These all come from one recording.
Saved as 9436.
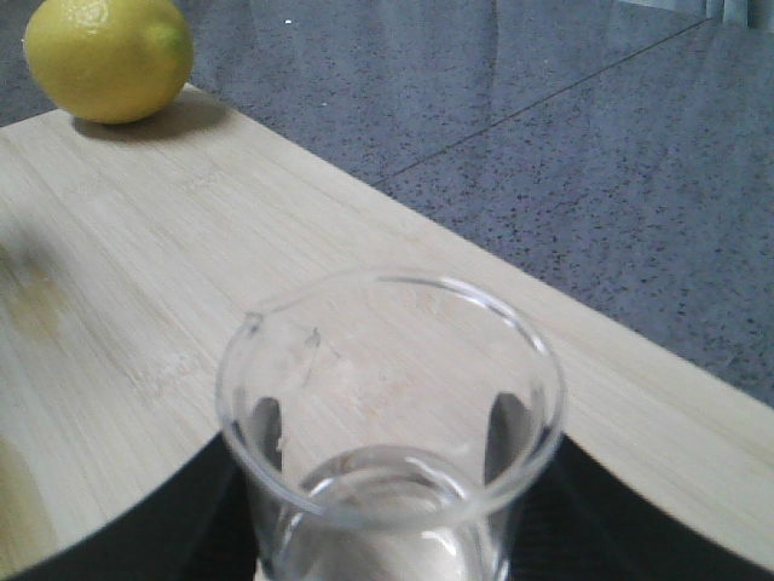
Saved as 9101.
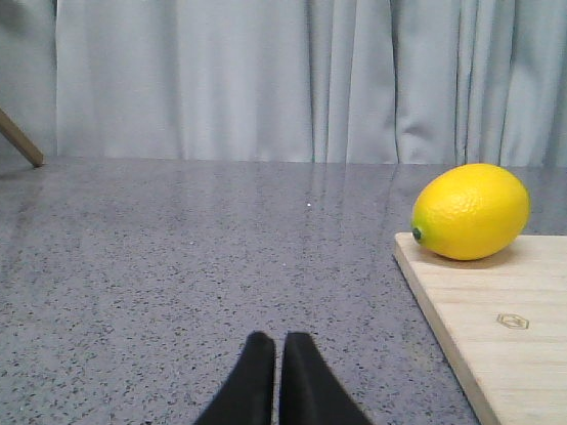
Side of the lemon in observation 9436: left.
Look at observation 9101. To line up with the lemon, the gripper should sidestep right.
